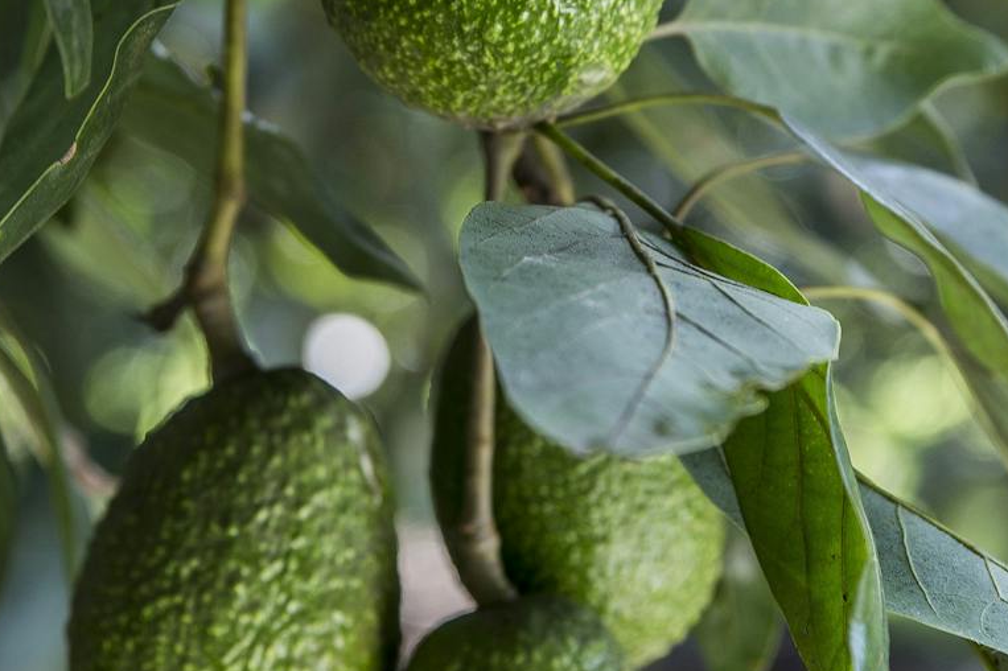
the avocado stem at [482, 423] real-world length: 0.105 meters.
